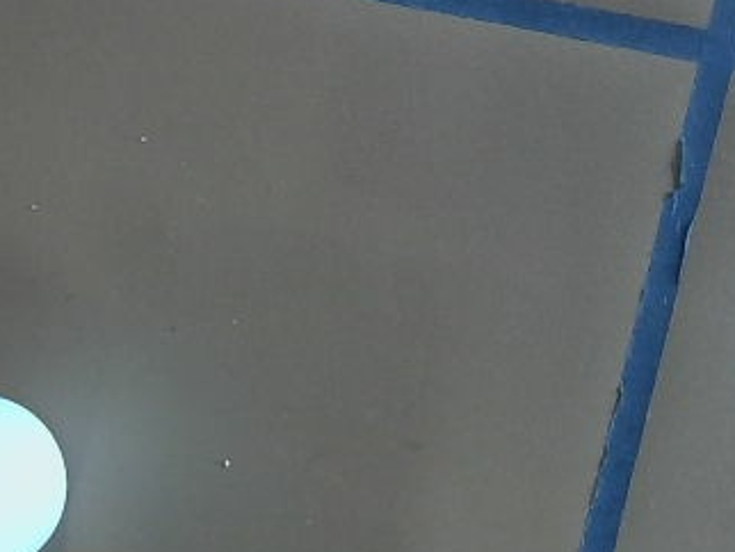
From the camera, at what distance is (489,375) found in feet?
1.064

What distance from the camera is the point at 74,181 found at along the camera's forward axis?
34.2 centimetres

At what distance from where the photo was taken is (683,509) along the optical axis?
0.316 metres

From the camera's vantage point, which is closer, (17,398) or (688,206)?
(688,206)

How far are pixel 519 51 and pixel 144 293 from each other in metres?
0.139

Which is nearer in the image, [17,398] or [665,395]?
[665,395]

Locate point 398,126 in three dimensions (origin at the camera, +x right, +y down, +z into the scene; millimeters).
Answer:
(9, -46, 330)

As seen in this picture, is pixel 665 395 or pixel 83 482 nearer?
pixel 665 395

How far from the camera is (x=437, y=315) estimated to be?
0.327 m

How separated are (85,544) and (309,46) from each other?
175 mm

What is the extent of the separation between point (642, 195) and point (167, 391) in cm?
16.0

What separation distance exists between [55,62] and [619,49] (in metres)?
0.177

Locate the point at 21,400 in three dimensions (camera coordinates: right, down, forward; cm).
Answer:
(-11.3, 4.1, 34.2)

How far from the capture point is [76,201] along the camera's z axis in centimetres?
34.1

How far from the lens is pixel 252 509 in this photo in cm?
33.2

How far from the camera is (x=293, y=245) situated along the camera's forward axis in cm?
33.3

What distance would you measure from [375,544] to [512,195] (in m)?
0.117

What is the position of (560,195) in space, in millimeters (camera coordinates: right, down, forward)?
(59, -24, 323)

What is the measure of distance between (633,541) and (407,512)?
69mm

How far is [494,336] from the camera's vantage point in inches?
12.77

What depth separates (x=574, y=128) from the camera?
32.4 cm
